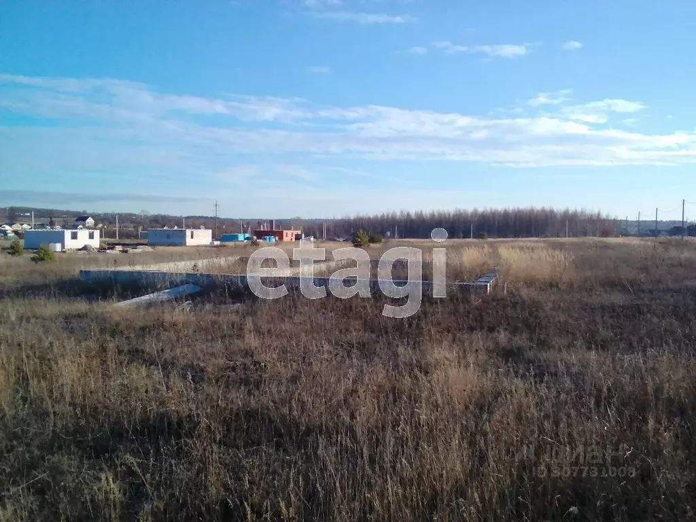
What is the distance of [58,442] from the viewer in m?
3.13

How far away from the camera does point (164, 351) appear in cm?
535

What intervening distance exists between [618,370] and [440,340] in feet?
6.99

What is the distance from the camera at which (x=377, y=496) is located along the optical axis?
7.70 feet

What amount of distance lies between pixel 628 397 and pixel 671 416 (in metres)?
0.33

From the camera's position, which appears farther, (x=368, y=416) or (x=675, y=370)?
(x=675, y=370)

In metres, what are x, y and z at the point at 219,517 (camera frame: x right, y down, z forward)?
(-0.66, 1.31, 2.37)

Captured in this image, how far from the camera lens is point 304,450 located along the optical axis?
2.97m

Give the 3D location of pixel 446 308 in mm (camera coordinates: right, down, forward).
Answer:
(1647, 787, 7707)

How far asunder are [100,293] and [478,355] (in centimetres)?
890

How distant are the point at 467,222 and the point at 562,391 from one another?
7120 centimetres

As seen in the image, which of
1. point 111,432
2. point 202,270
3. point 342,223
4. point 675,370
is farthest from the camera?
point 342,223

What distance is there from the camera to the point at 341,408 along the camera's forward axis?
11.3 ft

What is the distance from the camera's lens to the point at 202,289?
10.1 metres

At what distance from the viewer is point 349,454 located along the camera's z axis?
2.87 metres

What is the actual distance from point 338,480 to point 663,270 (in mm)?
11719

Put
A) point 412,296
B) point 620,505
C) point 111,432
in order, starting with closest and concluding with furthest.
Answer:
point 620,505 → point 111,432 → point 412,296

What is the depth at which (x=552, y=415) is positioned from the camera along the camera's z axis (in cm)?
320

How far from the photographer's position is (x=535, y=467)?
8.54 ft

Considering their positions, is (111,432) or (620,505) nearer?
(620,505)

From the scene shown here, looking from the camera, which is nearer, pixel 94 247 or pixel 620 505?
pixel 620 505

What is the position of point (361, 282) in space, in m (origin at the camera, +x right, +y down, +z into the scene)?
(0.28, 0.42, 9.16)

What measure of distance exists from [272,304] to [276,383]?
14.0ft
